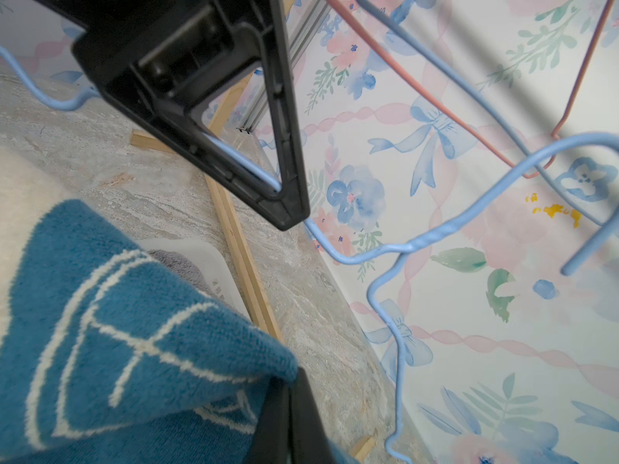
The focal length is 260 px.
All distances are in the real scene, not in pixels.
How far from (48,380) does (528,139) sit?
24.07 inches

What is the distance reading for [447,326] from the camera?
546 mm

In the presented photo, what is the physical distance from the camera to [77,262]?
75 mm

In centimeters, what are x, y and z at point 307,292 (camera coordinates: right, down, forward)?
(-0.7, 12.1, 56.1)

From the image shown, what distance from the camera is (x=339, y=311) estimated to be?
59.9 centimetres

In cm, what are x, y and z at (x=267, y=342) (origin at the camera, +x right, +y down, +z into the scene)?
(-1.3, 3.2, 8.0)

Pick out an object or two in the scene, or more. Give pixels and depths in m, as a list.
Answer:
- dark blue towel (120, 321): 0.070 m

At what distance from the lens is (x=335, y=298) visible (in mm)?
614

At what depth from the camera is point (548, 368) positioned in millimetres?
463

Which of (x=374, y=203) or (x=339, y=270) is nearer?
(x=374, y=203)

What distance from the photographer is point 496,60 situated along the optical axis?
0.472 meters

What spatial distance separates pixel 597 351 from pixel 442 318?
210 mm

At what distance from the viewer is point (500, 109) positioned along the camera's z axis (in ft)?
1.554

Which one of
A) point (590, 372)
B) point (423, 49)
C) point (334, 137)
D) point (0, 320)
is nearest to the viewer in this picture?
point (0, 320)

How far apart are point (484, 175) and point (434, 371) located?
0.380 metres

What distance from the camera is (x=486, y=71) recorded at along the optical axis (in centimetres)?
48.0

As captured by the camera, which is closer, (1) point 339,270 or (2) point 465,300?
(2) point 465,300

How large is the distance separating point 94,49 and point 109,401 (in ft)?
0.312
